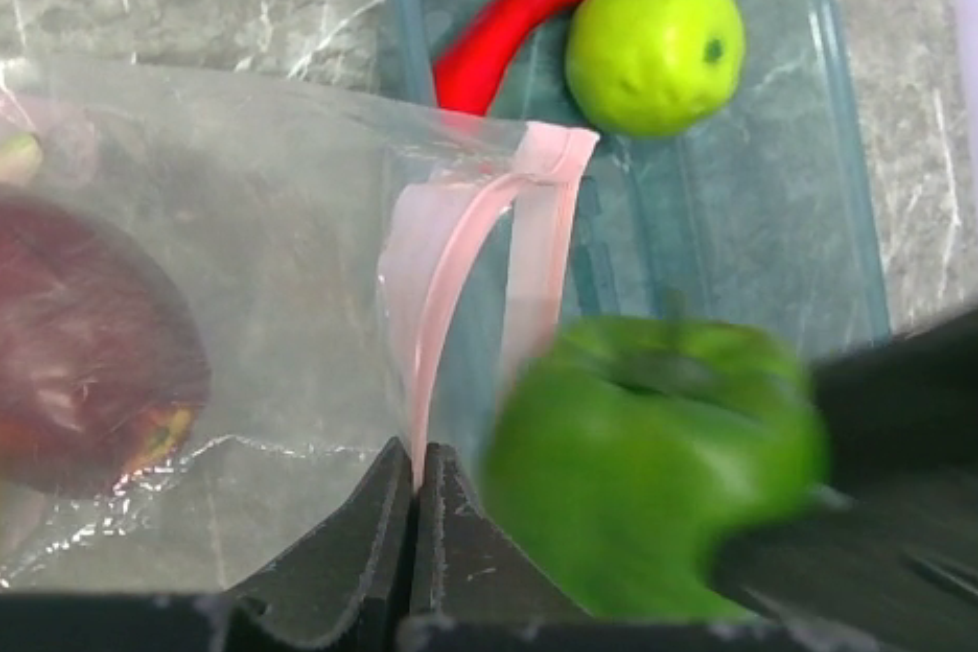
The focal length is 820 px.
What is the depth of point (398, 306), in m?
0.143
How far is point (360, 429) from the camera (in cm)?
33.8
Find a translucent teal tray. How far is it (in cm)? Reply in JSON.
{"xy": [742, 216], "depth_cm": 47.3}
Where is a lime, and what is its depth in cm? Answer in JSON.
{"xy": [655, 55], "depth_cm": 34.9}
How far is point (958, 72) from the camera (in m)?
0.610
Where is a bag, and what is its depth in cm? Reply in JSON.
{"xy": [320, 222], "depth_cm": 33.3}
